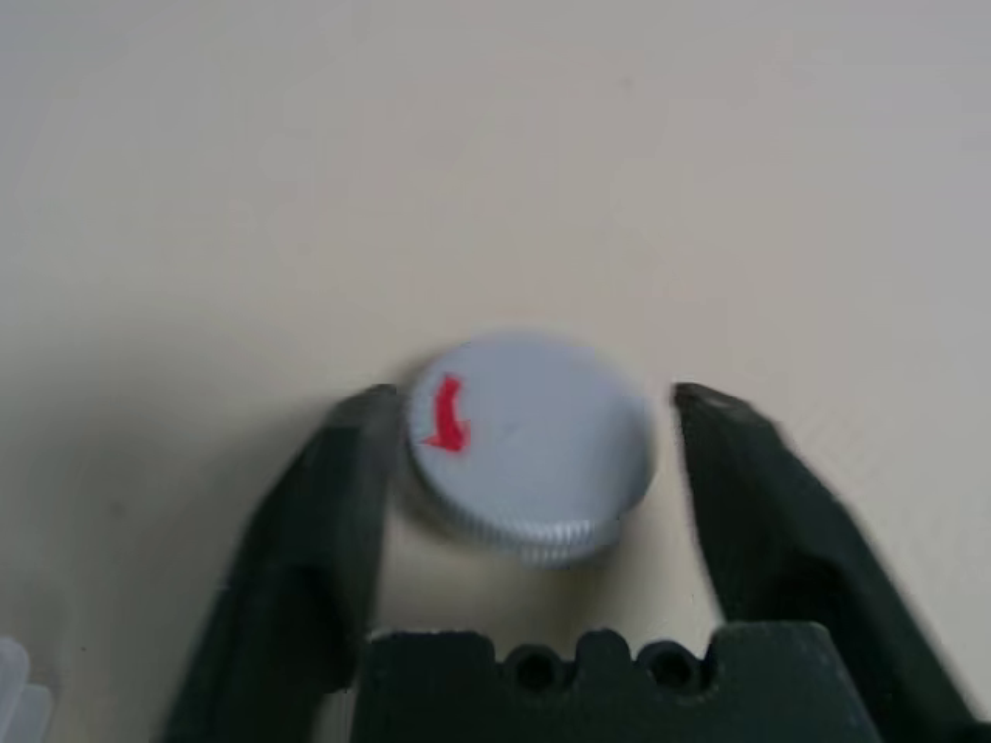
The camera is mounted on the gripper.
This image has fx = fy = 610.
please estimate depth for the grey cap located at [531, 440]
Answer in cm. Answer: 11.6
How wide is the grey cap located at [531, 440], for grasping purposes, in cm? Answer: 4.7
